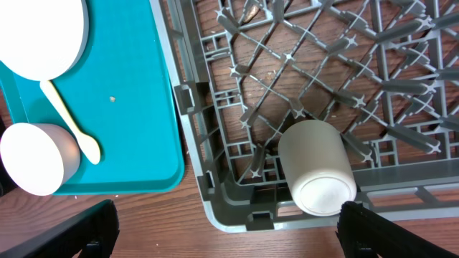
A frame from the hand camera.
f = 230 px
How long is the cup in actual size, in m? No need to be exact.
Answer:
0.10
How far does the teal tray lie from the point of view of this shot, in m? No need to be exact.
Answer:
0.35
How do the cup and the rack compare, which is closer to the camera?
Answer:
cup
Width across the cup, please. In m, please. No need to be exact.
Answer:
0.06
